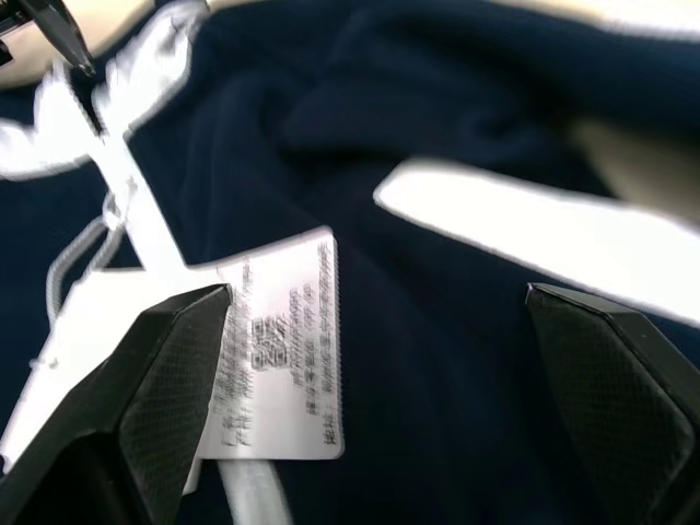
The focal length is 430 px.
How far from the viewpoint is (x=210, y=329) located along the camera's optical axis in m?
0.088

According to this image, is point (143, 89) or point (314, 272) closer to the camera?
point (314, 272)

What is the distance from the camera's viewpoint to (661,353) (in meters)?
0.064

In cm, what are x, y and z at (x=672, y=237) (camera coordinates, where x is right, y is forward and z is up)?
(7.9, 10.4, 0.6)

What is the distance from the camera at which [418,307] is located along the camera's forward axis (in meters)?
0.105

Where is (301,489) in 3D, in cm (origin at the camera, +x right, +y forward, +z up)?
(-0.9, 9.1, -4.8)

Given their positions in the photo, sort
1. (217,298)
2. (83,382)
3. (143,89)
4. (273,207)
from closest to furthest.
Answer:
(83,382), (217,298), (273,207), (143,89)

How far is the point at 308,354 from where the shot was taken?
0.337 ft

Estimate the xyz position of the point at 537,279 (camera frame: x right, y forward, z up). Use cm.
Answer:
(4.7, 10.5, -0.4)

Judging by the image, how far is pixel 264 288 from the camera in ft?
0.372

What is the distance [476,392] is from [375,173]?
70 mm

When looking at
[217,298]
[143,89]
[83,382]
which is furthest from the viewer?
[143,89]

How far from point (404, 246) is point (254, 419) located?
0.057 meters

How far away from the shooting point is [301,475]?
0.092m

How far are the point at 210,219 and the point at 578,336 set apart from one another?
0.106m

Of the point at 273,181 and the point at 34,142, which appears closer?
the point at 273,181

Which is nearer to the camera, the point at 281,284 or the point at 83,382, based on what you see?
the point at 83,382

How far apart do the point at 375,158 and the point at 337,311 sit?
0.179 feet

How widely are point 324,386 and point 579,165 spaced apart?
9.4 cm

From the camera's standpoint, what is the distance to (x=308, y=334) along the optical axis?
0.343 ft

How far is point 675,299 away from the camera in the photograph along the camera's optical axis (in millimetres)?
96

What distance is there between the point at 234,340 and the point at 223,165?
0.217ft

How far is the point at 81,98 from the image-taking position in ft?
0.658
